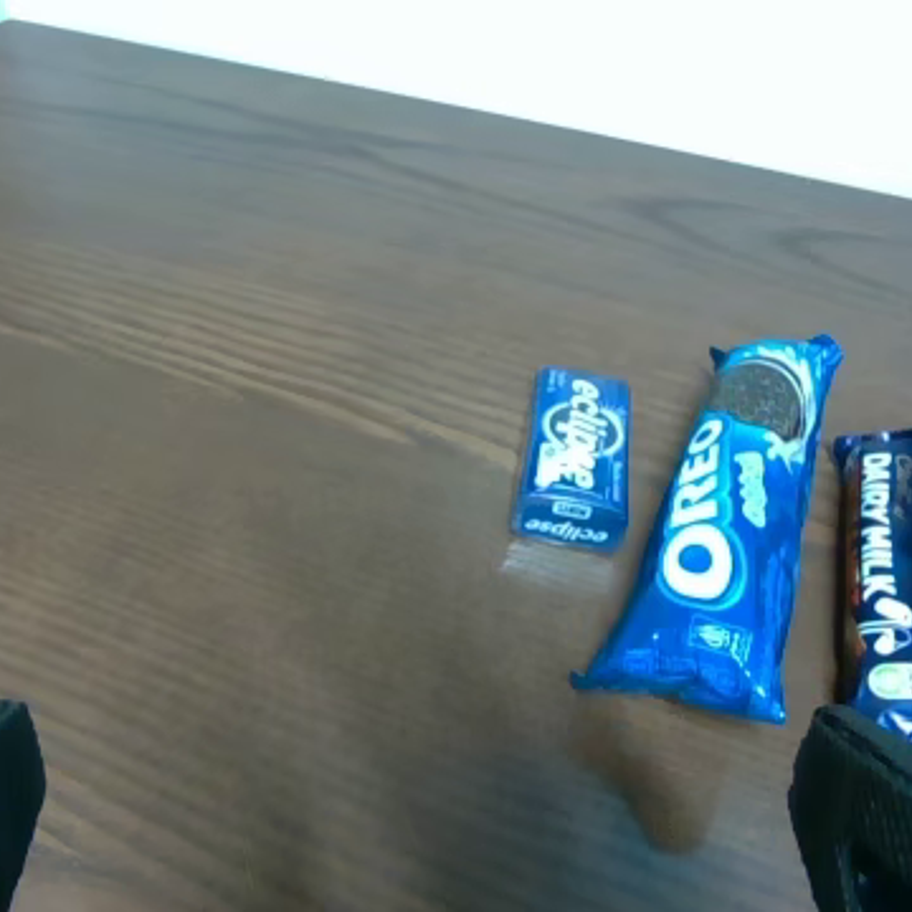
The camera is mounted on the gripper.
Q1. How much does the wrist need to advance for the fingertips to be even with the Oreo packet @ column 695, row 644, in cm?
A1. Around 11.6 cm

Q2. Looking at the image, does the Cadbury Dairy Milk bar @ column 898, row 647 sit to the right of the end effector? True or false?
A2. True

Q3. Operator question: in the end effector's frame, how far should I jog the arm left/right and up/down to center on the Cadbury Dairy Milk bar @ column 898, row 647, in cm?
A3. 14.9 cm right and 9.0 cm down

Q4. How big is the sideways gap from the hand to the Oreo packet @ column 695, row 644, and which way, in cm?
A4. 8.1 cm right

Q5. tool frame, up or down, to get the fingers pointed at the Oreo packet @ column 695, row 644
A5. Down

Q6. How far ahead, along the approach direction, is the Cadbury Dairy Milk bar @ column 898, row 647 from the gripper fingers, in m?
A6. Around 0.128 m

